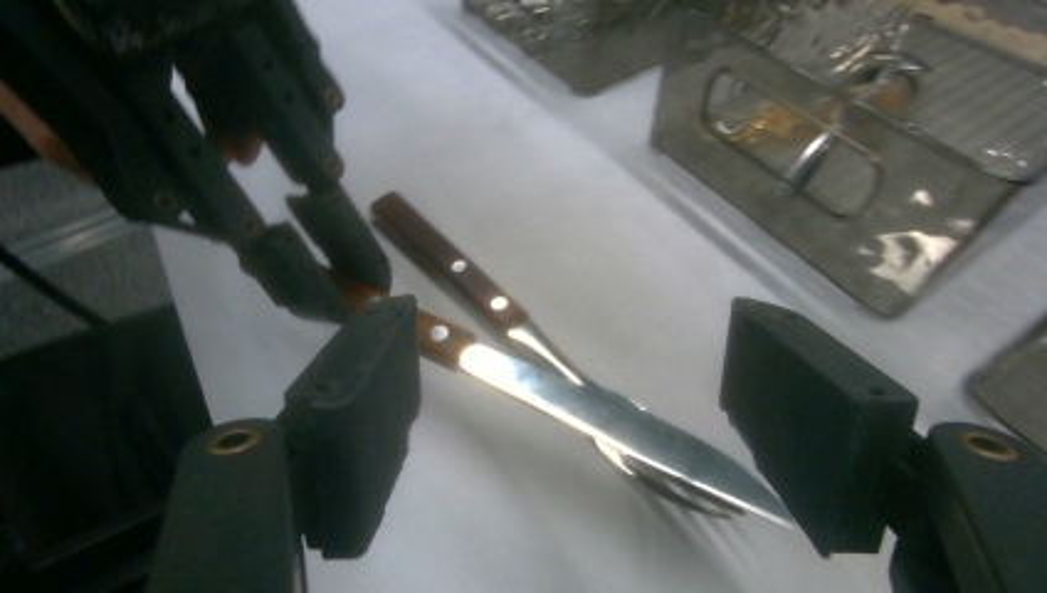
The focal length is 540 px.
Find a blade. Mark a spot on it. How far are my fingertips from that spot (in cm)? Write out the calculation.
Where the fingertips would meet: at (565, 328), depth ≈ 11.2 cm
Blade: at (591, 408), depth ≈ 16.5 cm
Ahead = object depth - fingertip depth = 16.5 - 11.2 = 5.3 cm
Right of the fingertips ≈ 1.2 cm
Down from the fingertips ≈ 2.8 cm
Total distance = √(ahead² + right² + down²) = √(5.3² + 1.2² + 2.8²) = 6.1 cm
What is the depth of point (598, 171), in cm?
28.3
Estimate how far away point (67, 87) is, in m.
0.12
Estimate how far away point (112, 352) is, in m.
0.31
